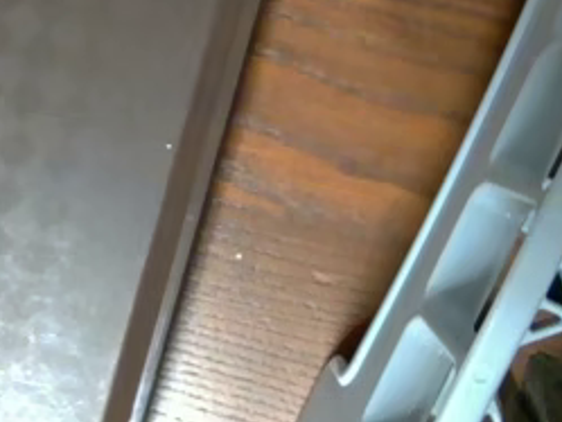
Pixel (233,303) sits 26 centimetres from the camera.
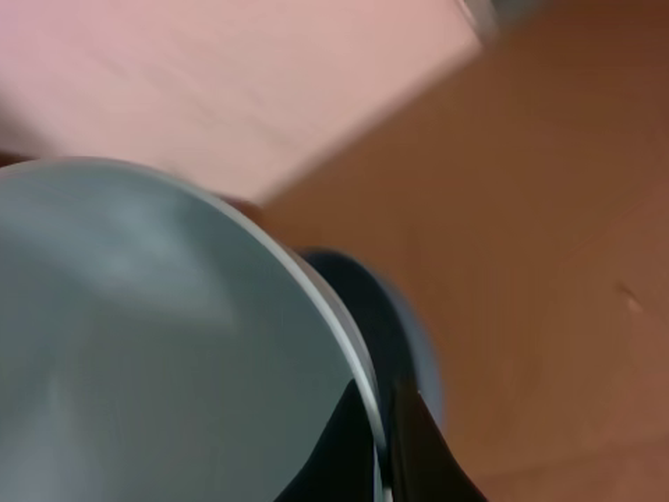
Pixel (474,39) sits 48 centimetres from the camera.
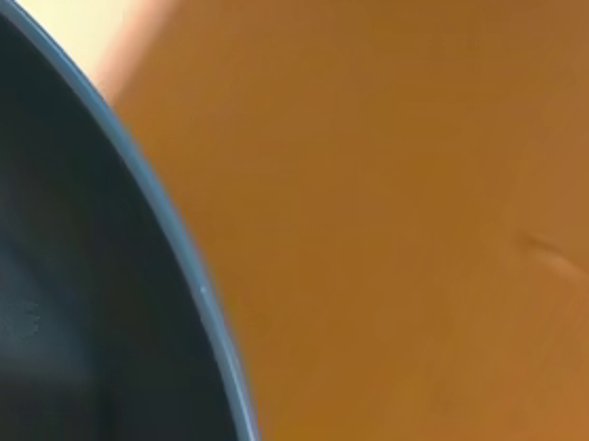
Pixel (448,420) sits 41 centimetres from the camera.
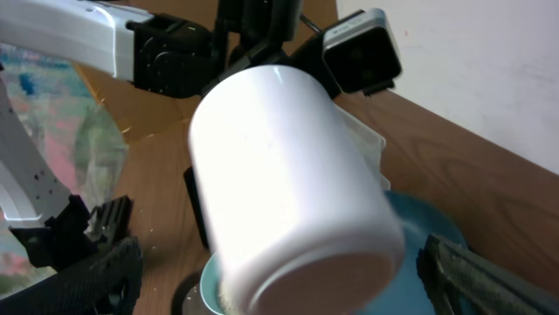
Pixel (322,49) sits 18 centimetres from the camera.
